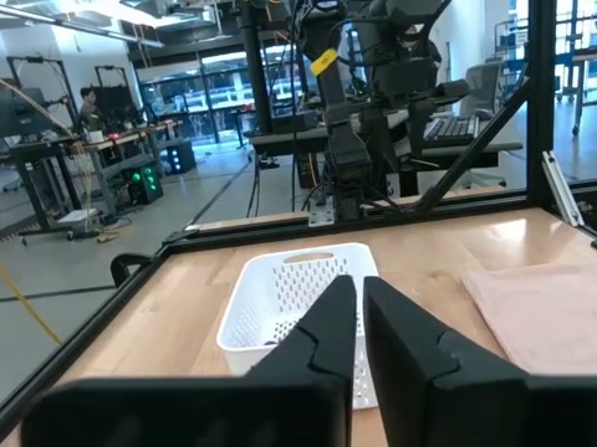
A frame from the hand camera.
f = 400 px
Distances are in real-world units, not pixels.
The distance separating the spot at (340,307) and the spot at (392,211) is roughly 72 cm.
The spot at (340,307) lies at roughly 8 cm from the camera.
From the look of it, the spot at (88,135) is 380 cm from the camera.
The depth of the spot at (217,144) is 506 cm.
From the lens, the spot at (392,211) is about 78 cm away.
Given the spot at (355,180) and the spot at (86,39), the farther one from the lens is the spot at (86,39).
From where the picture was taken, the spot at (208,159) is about 516 cm away.
